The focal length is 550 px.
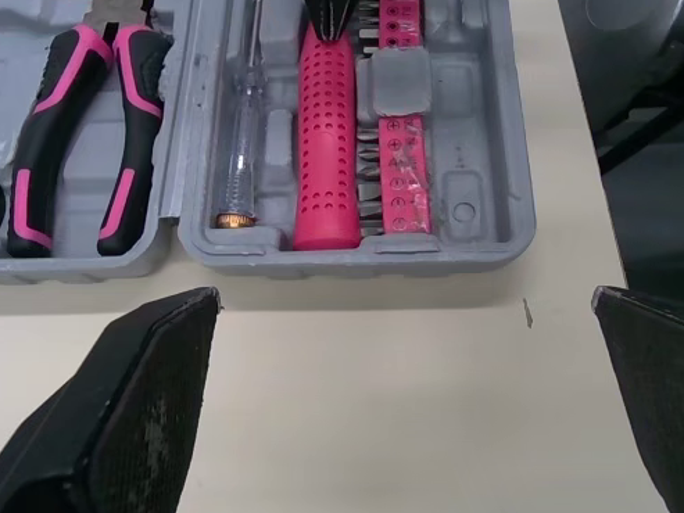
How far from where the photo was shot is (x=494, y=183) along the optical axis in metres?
0.199

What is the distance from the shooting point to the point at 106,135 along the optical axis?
0.214 m

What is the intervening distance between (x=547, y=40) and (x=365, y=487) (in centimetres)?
19.0

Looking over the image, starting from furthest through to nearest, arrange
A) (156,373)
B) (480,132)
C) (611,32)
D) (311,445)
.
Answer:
(611,32)
(480,132)
(311,445)
(156,373)

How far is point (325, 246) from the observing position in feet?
0.613

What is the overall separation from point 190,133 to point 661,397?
0.175 metres

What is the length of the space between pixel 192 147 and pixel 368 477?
129 millimetres

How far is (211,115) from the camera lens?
204 millimetres

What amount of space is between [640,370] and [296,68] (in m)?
0.178

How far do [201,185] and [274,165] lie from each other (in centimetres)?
2.8

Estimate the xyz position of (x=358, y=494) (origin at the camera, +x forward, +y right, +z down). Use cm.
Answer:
(16.9, 0.5, 7.4)

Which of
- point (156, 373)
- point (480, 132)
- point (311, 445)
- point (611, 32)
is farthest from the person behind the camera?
point (611, 32)

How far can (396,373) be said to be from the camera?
0.181m

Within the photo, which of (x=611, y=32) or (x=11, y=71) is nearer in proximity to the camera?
(x=11, y=71)

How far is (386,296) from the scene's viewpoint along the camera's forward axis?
0.191m

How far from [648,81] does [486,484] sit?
278mm

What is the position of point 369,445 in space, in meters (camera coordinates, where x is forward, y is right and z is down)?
(0.174, 0.009, 0.060)

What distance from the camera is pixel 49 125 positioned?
0.210m

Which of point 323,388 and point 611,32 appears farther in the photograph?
point 611,32

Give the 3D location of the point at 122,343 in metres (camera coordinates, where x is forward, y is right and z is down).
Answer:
(0.072, -0.028, 0.011)

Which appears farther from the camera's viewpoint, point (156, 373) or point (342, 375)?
point (342, 375)

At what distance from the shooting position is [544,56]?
22.3 cm

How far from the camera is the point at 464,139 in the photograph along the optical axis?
20.7 centimetres
